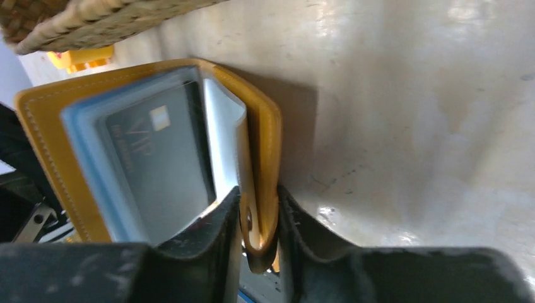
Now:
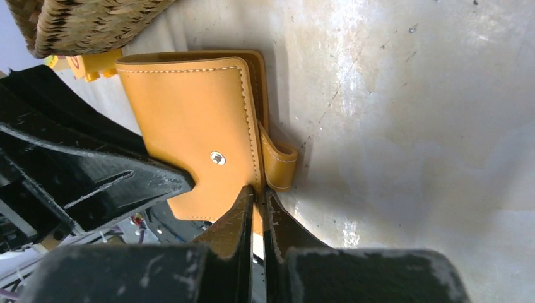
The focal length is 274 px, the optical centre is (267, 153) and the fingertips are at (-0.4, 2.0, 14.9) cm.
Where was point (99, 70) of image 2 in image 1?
[86, 61]
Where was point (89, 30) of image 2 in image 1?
[95, 33]
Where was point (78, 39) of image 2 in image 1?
[78, 40]
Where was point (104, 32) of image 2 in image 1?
[111, 34]
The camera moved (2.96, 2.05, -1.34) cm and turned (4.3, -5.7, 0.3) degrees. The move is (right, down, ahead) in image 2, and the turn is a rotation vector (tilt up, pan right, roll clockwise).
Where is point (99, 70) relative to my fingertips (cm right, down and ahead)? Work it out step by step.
Same point in image 1: (86, 61)
Lens distortion: small
Without the rotation = (86, 61) rotated by (-4.3, 5.7, -0.3) degrees = (126, 89)
Shift in x = 126 − 99 = 27 px
Pixels from centre = 126 − 267 = -141 px
Depth = (focal length × move right − pixels from centre × move ahead) / shift = (274 × 2.96 − (-141) × (-1.34)) / 27 = (811.04 − 188.94) / 27 = 622.1 / 27 = 23.0 cm
Right of the camera ≈ -14.3 cm
Down from the camera ≈ -7.1 cm
Offset = (right, down, depth) − fingertips = (-14.3, -7.1, 23.0) − (-0.4, 2.0, 14.9) = (-13.9, -9.1, 8.1) cm
Between the fingers? no
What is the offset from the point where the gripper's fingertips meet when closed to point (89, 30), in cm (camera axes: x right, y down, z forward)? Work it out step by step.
Same point in image 1: (95, 33)
Lens distortion: small
Without the rotation = (95, 33) rotated by (-4.3, 5.7, -0.3) degrees = (134, 63)
Shift in x = 134 − 89 = 45 px
Pixels from centre = 134 − 267 = -133 px
Depth = (focal length × move right − pixels from centre × move ahead) / shift = (274 × 2.96 − (-133) × (-1.34)) / 45 = (811.04 − 178.22) / 45 = 632.82 / 45 = 14.1 cm
Right of the camera ≈ -9.3 cm
Down from the camera ≈ -6.4 cm
Offset = (right, down, depth) − fingertips = (-9.3, -6.4, 14.1) − (-0.4, 2.0, 14.9) = (-8.9, -8.4, -0.8) cm
Between the fingers? no
